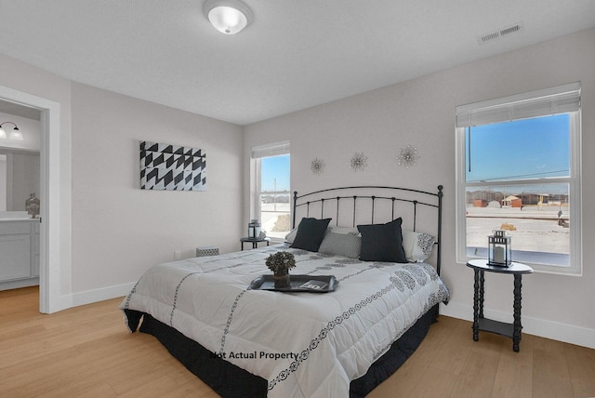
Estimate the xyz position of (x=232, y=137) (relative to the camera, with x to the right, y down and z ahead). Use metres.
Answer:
(-1.09, -1.04, 4.96)

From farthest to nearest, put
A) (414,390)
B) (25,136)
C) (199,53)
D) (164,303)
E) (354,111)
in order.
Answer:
1. (25,136)
2. (354,111)
3. (199,53)
4. (164,303)
5. (414,390)

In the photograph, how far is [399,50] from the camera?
2627 mm

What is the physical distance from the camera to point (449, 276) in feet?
9.75

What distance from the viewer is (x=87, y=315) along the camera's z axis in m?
2.99

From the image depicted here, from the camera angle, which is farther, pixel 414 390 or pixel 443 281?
pixel 443 281

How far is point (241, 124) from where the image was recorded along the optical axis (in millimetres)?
5000

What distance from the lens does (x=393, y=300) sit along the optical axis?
1975 millimetres

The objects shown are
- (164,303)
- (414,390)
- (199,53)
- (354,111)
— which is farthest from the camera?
(354,111)

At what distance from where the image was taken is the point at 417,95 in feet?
10.4

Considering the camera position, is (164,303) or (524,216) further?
(524,216)

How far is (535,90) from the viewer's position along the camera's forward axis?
2.54m

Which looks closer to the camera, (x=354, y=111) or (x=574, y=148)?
(x=574, y=148)

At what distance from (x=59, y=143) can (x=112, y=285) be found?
1.72m

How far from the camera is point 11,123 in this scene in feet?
13.9

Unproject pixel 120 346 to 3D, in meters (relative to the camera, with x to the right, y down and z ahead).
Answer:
(-1.41, 1.18, 2.35)

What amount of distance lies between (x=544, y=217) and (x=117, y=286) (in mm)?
4590

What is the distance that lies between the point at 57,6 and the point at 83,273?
265 cm

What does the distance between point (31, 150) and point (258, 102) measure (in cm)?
353

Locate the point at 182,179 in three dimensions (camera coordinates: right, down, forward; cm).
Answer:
(-165, -27, 422)

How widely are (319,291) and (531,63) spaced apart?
107 inches

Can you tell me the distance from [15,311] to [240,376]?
3.07 m

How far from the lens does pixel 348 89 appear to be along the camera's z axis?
11.5 feet
